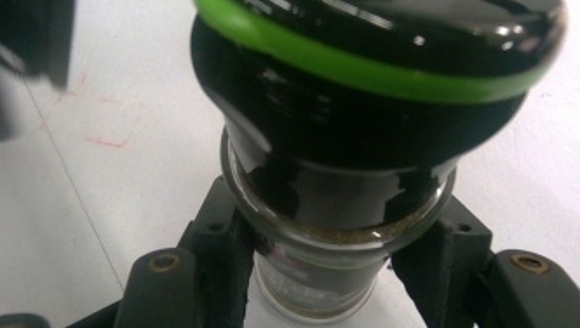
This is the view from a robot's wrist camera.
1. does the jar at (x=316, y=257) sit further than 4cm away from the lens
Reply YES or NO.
YES
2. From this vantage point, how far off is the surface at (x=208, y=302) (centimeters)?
Its depth is about 7.3cm.
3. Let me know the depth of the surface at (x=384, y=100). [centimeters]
The surface at (x=384, y=100) sits about 4.7cm away.
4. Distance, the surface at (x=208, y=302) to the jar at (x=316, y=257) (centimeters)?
Roughly 2.3cm.
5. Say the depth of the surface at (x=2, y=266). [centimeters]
The depth is 13.4cm.
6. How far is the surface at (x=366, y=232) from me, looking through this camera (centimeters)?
Approximately 6.8cm.
